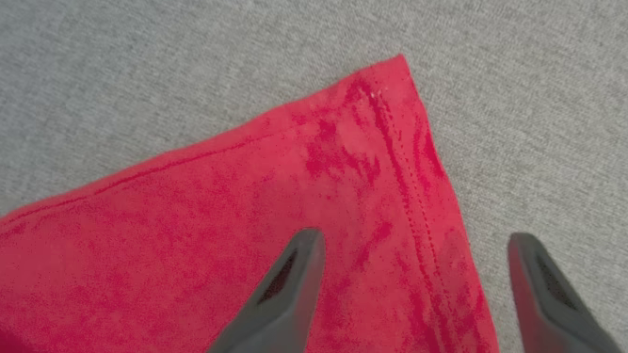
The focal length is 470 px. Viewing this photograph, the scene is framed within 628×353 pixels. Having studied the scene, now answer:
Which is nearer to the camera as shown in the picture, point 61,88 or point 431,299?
point 431,299

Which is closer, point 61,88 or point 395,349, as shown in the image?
point 395,349

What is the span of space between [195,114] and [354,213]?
0.206ft

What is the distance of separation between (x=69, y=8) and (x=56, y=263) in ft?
0.278

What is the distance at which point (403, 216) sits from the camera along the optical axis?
151mm

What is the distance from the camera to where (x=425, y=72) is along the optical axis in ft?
0.526

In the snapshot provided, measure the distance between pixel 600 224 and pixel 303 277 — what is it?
0.119m

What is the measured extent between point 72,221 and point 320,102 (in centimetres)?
8.9

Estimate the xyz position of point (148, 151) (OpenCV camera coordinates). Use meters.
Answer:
(-0.054, -0.008, 0.165)

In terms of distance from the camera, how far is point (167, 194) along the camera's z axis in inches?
6.40

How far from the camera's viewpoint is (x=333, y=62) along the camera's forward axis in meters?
0.163

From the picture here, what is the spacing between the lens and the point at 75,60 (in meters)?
0.170

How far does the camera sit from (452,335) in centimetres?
14.7

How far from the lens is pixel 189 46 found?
0.548 feet

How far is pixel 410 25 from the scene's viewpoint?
162 millimetres

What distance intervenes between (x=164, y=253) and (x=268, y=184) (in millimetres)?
41

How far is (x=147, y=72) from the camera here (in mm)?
167

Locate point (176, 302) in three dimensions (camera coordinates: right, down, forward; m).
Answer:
(-0.044, 0.041, 0.158)

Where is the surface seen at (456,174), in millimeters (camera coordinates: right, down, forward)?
(49, -1, 156)

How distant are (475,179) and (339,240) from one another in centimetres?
5.2
